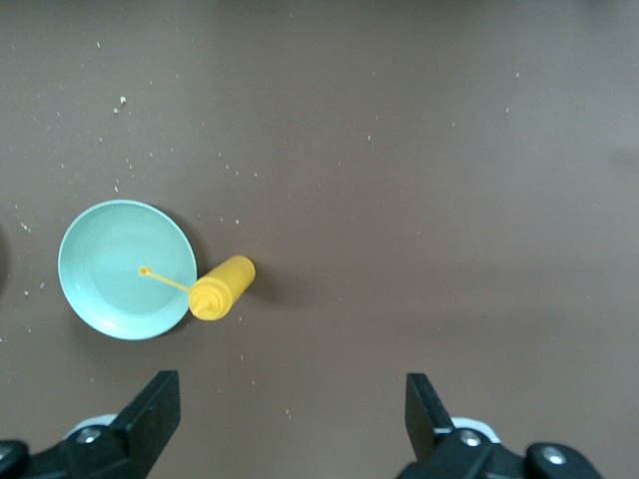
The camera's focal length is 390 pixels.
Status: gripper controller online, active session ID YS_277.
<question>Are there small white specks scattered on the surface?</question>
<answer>Yes, small white specks are scattered on the surface.</answer>
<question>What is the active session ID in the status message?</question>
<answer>The active session ID is YS_277.</answer>
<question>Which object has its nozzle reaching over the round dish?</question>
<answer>The yellow squeeze bottle has its nozzle over the dish.</answer>
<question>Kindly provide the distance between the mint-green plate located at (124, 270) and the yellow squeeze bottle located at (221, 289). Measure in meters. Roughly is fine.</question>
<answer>0.23</answer>
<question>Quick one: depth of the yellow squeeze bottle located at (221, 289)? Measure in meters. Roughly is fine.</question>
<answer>0.41</answer>
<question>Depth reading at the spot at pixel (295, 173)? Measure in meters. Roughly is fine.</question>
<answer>0.53</answer>
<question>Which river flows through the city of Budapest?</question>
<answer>The Danube</answer>
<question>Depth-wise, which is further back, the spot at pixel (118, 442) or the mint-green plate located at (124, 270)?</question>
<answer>mint-green plate located at (124, 270)</answer>
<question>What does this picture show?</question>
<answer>A mint-coloured plate and a yellow squeeze bottle sit on a brownish-grey surface scattered with small white specks, with black gripper parts at the bottom edge.</answer>
